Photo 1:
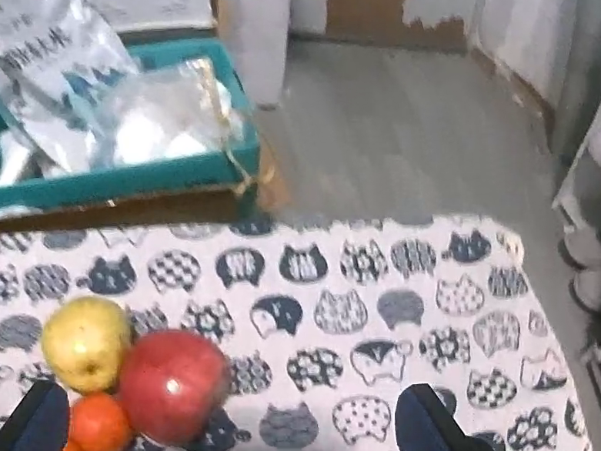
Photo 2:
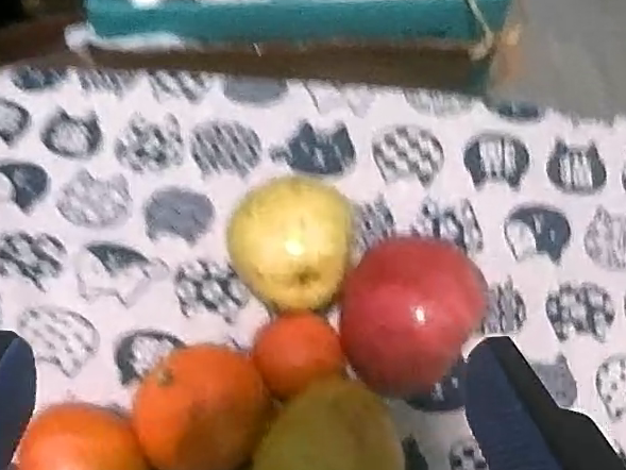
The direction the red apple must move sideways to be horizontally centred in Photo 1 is right.
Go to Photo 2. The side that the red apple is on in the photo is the right.
